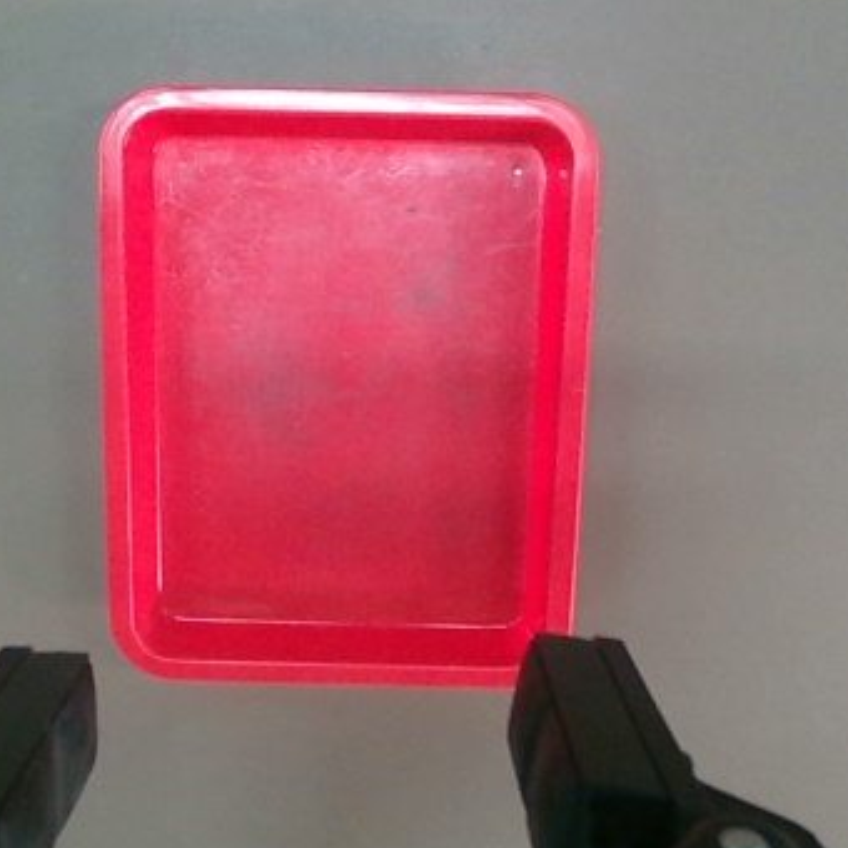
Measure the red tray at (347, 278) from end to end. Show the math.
Real span ≈ 32.9 cm
Opposite edges: (338, 682), (350, 94)
Span in the image = √((350 - 338)² + (682 - 94)²) = 588 px
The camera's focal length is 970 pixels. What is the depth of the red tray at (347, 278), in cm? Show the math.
Distance = focal length · real span / span in the image = 970 · 32.9 / 588 = 54.3 cm
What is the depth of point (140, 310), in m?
0.54
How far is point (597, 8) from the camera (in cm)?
52.2
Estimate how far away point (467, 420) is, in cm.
55.8
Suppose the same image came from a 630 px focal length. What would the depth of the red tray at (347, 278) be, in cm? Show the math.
Distance = focal length · real span / span in the image = 630 · 32.9 / 588 = 35.2 cm
